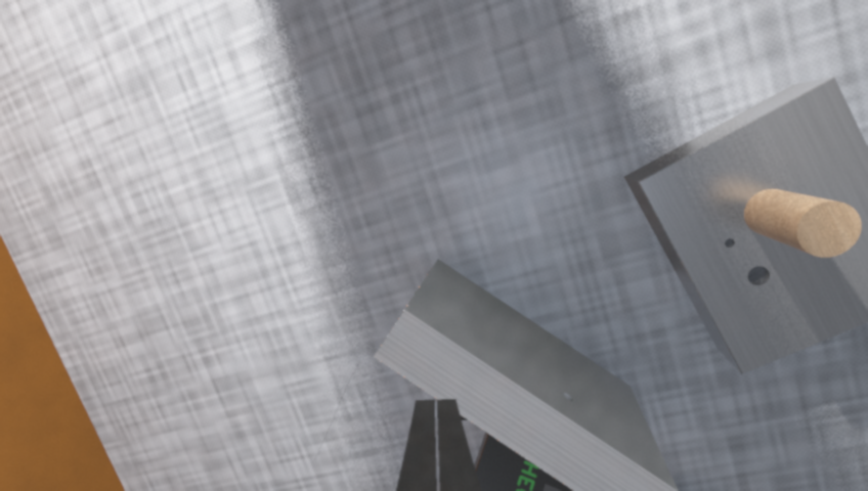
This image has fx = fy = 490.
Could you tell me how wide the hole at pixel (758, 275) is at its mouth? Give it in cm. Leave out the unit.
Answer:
0.9
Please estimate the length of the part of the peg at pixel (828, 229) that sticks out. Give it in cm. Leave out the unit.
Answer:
4.2
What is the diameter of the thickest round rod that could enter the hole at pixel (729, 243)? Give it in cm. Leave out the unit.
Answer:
0.4
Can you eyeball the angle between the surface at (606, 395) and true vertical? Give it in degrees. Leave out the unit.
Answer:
0
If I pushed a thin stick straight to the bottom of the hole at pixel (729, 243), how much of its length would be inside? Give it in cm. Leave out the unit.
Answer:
0.7
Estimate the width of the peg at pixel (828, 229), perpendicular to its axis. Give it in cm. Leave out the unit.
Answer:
2.0
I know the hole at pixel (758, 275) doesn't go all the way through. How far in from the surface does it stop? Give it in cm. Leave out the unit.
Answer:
1.4
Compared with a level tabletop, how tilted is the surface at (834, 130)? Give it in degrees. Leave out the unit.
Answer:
0
